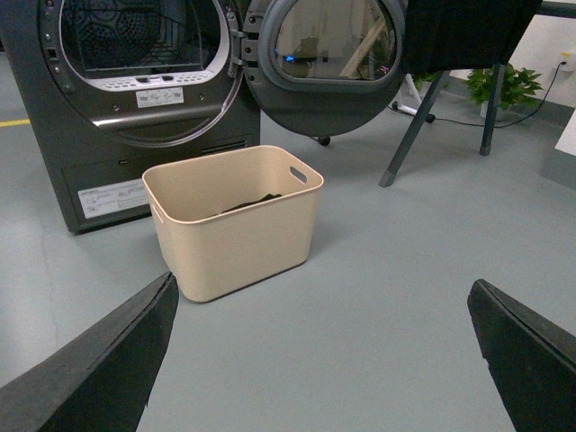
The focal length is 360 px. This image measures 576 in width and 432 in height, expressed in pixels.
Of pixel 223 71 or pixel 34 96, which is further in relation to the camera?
pixel 223 71

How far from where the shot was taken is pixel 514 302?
8.9 centimetres

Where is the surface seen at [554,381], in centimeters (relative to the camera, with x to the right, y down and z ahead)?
(5.5, 3.3, 7.3)

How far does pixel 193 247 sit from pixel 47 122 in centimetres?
48.3

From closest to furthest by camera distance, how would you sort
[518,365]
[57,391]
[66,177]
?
[57,391], [518,365], [66,177]

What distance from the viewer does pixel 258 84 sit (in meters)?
0.991

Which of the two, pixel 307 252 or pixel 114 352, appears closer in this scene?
pixel 114 352

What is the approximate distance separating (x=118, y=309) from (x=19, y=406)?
2.6cm

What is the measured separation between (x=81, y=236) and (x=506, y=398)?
1119 mm

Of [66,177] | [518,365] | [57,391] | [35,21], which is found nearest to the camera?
[57,391]

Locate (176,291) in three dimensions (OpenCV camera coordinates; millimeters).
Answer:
(-33, 21, 108)

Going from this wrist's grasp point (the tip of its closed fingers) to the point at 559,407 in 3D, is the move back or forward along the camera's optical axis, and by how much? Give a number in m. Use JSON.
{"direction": "back", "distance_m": 0.029}

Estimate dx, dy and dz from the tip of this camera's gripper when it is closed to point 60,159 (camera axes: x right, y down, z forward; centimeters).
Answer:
(-57.6, -17.3, 78.6)

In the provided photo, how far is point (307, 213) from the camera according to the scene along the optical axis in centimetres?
85.1

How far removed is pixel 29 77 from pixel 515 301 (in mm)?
1003

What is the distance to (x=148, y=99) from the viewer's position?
0.936m

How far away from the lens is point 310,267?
97.0 cm

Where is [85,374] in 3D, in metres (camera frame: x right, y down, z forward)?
(-0.036, 0.027, 0.063)

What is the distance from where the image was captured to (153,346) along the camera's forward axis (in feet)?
0.285

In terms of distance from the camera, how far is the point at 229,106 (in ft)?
3.379

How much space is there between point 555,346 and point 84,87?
1019 millimetres

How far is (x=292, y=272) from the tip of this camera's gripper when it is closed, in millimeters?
859

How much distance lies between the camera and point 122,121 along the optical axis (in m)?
0.923

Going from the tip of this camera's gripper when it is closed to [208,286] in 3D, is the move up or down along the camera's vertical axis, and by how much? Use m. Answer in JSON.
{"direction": "down", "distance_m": 0.129}

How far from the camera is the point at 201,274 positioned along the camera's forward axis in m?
0.784

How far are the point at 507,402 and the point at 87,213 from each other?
107.9 centimetres

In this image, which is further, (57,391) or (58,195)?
(58,195)
